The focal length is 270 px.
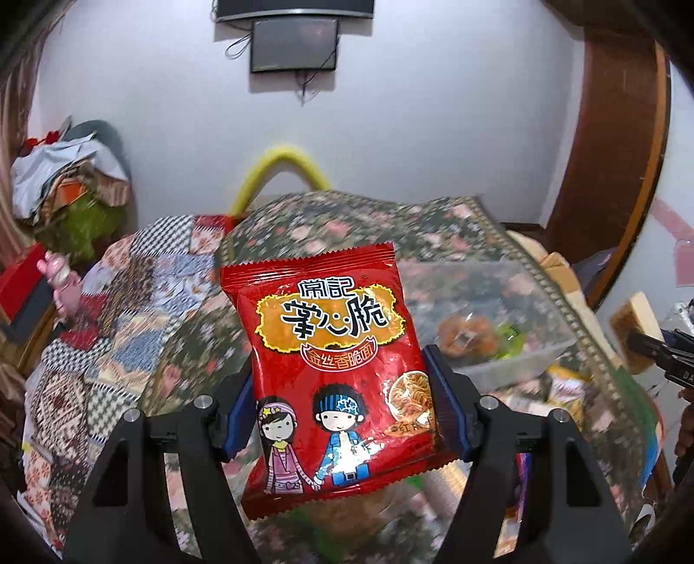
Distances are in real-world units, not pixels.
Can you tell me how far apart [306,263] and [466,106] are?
1.630m

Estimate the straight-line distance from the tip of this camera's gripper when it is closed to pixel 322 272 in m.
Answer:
0.042

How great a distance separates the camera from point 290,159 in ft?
4.050

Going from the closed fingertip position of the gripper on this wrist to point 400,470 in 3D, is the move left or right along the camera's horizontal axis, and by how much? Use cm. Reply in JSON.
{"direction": "right", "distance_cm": 1.9}

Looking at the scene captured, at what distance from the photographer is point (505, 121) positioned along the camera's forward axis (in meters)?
1.276

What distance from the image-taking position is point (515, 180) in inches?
62.57

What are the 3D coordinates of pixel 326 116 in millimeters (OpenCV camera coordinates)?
(-105, -807, 1139)

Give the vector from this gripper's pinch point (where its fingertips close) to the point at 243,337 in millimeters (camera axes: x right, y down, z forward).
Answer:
(-122, 33, 162)

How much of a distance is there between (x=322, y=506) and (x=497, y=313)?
1.126 ft

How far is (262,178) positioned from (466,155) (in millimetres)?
1211

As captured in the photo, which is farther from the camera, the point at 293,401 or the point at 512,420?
the point at 293,401

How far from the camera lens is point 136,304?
528mm

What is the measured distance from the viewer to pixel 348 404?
0.279 ft

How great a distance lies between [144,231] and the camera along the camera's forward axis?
66.8cm

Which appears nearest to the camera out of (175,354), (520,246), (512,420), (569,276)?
(512,420)

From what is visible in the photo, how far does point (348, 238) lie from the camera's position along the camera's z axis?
445 mm

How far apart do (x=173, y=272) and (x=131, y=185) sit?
933mm

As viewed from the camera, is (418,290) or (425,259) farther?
(425,259)

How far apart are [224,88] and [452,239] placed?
3.993 feet

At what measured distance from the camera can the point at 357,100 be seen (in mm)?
1112

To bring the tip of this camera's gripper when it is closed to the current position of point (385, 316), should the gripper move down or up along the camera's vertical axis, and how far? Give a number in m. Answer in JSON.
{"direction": "up", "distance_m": 0.020}

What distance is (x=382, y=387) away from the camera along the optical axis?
0.298 feet

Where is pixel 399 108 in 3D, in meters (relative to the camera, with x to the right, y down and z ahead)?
(0.271, -0.900, 1.169)

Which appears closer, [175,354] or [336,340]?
[336,340]

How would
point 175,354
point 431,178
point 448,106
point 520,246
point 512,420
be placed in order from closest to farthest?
1. point 512,420
2. point 175,354
3. point 520,246
4. point 448,106
5. point 431,178

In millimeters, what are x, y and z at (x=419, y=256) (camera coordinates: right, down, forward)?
(126, -42, 456)

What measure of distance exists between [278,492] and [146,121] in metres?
1.554
